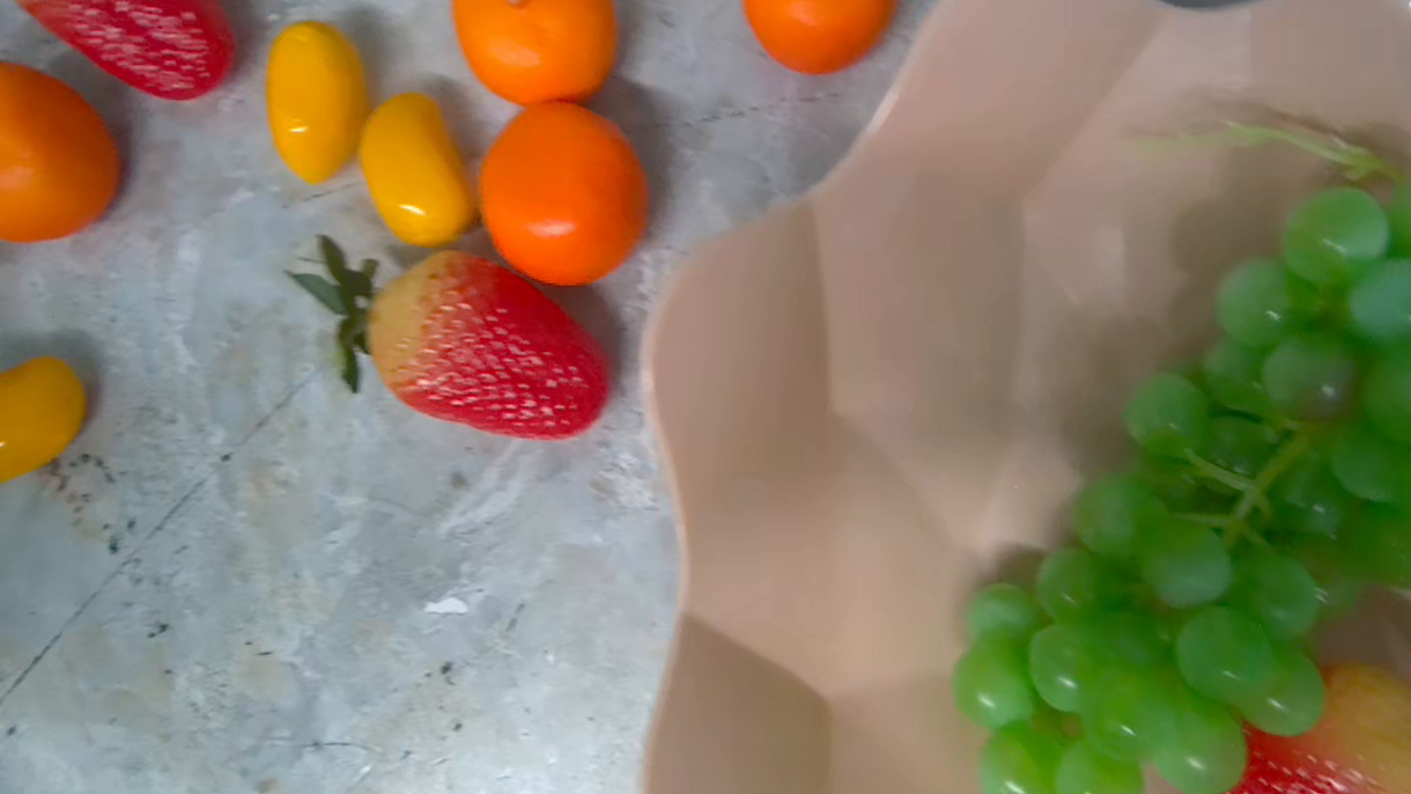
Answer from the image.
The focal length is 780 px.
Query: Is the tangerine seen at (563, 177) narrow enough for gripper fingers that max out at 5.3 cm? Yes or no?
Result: Yes.
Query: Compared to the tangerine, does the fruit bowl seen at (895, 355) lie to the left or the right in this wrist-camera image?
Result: Right.
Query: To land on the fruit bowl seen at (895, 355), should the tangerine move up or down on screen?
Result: Down.
